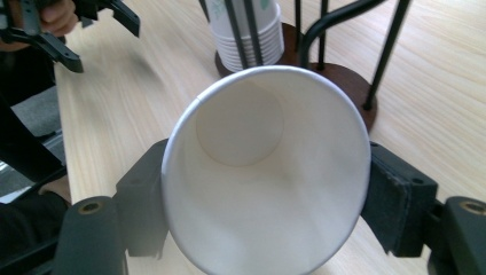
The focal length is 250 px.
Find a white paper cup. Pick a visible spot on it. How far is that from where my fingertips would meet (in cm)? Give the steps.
Where the fingertips would meet: pixel (262, 151), depth ≈ 11.2 cm
White paper cup: pixel (267, 157), depth ≈ 14.8 cm
Ahead = object depth − fingertip depth = 14.8 − 11.2 = 3.6 cm
Right of the fingertips ≈ 0.6 cm
Down from the fingertips ≈ 0.6 cm
Straight-line distance = √(ahead² + right² + down²) = √(3.6² + 0.6² + 0.6²) = 3.7 cm
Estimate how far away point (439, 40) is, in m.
0.252
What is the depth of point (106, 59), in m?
0.371
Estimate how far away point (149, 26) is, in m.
0.394
